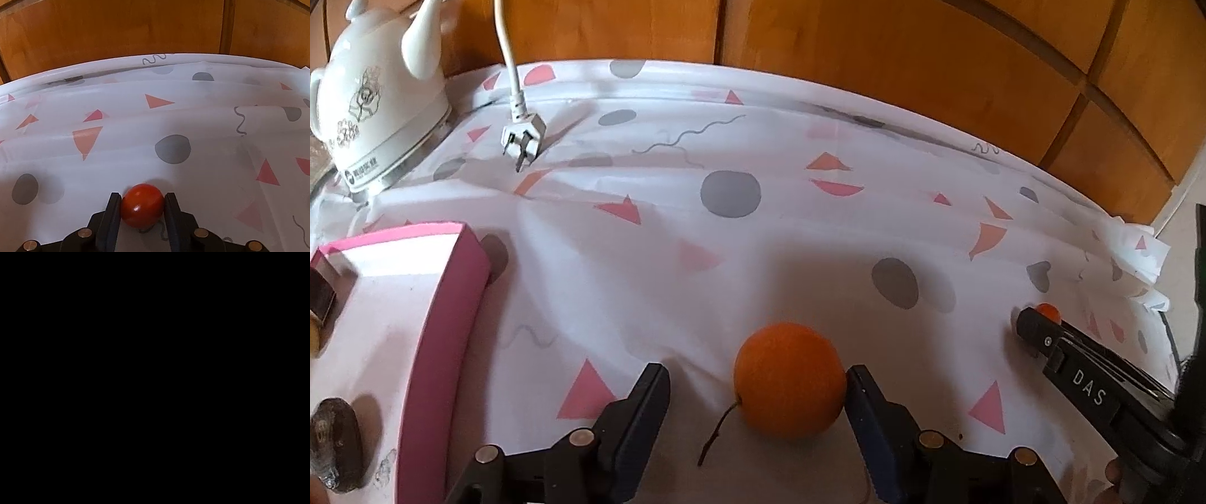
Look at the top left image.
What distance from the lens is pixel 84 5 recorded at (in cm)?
20.6

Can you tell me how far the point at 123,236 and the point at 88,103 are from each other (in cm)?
15.9

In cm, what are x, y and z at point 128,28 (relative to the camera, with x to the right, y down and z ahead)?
(-3.6, -14.5, 24.1)

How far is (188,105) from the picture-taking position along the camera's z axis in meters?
0.204

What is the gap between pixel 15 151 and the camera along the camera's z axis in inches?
5.49

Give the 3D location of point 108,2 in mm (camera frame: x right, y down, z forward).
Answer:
(-60, -177, 210)

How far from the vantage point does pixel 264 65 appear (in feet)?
0.887

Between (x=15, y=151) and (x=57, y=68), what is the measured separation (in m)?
0.155

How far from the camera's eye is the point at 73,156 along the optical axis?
14.7cm

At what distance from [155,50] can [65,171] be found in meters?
0.216

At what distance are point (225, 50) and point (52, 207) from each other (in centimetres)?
31.8

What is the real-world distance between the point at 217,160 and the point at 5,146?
202 millimetres

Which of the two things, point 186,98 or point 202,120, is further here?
point 186,98

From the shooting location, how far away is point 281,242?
9.4 centimetres

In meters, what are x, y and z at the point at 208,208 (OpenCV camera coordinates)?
(0.040, 0.060, 0.122)

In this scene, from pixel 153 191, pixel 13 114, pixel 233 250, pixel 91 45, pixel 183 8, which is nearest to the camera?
pixel 233 250

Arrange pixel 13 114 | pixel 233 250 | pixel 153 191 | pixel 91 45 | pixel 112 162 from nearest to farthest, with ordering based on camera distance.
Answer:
1. pixel 233 250
2. pixel 153 191
3. pixel 112 162
4. pixel 13 114
5. pixel 91 45

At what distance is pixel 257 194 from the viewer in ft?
0.417

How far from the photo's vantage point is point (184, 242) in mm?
69

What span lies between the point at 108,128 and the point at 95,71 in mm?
147

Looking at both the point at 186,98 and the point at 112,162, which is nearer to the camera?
the point at 112,162

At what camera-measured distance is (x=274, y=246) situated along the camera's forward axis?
93 mm

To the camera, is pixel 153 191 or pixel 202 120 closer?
pixel 153 191
